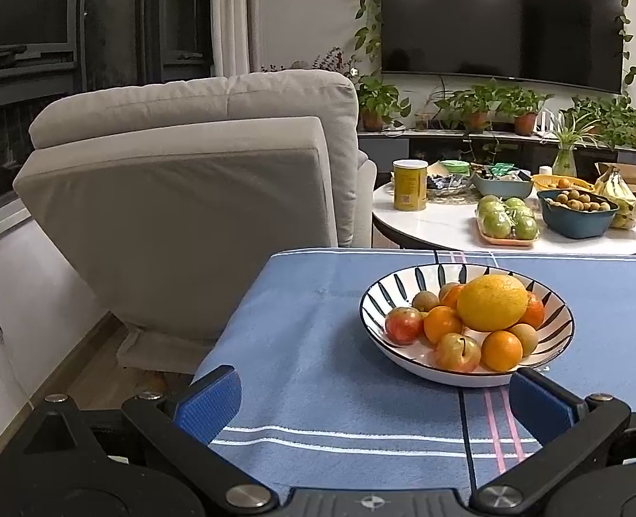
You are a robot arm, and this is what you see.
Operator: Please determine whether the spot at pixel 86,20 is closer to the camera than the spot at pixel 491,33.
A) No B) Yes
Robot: B
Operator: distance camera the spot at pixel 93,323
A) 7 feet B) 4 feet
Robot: B
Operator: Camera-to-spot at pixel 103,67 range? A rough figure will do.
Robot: 5 feet
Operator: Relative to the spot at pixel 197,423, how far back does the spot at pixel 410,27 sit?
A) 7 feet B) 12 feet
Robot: A
